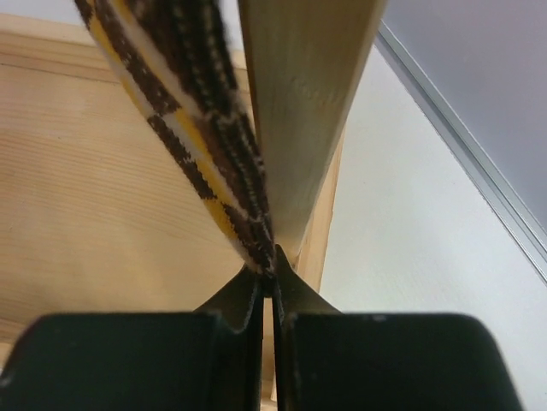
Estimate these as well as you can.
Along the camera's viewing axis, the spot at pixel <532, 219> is 27 cm out.
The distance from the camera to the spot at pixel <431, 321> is 3 cm.
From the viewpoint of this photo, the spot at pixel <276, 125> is 7 cm away.
